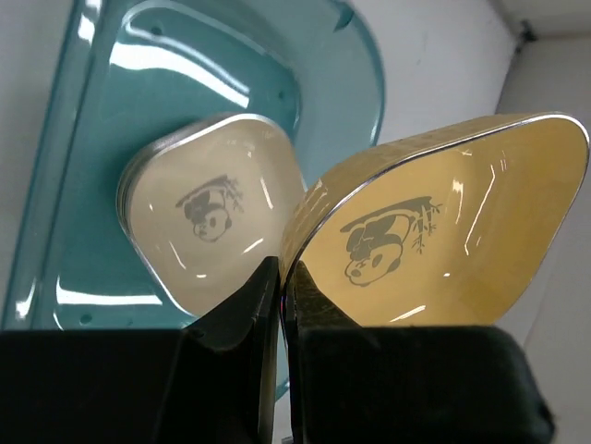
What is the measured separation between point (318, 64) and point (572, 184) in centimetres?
25.1

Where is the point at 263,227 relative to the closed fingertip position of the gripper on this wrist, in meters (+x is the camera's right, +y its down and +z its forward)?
(-0.026, -0.016, 0.185)

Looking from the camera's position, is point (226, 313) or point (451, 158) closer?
point (226, 313)

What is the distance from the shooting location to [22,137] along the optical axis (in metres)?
0.24

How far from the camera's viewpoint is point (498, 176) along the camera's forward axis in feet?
0.53

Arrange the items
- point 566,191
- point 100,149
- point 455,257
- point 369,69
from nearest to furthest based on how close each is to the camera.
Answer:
point 566,191, point 455,257, point 100,149, point 369,69

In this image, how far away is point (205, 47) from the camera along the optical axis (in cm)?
30.1

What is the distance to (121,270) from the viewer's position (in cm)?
30.3

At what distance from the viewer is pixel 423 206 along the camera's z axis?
0.527 feet

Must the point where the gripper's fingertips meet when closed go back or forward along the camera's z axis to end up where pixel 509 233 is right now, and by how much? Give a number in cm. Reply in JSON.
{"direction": "forward", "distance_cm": 2.4}

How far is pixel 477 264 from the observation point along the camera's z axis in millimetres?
187

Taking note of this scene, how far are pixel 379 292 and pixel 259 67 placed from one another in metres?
0.25

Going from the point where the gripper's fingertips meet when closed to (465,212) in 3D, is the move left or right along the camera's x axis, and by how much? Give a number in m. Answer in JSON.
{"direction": "right", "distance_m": 0.087}

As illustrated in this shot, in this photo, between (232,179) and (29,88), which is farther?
(232,179)

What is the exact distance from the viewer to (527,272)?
17.7cm

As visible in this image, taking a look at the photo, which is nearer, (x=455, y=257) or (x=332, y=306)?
(x=332, y=306)

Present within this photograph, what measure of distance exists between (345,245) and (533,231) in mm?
93

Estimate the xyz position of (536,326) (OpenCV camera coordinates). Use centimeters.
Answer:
(42.2, 17.6, 63.3)

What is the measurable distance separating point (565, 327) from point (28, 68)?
0.78 metres

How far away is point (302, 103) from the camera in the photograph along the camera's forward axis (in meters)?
0.38

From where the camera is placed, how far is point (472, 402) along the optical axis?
29mm

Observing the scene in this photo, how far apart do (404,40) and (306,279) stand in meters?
0.45

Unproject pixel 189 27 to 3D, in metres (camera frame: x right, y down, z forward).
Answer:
(-0.087, -0.161, 0.288)

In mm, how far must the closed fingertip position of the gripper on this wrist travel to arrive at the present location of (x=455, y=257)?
94

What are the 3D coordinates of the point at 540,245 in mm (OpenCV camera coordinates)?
(115, 9, 169)

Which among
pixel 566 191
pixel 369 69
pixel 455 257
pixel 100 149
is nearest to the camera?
pixel 566 191

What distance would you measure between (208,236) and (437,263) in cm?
19.1
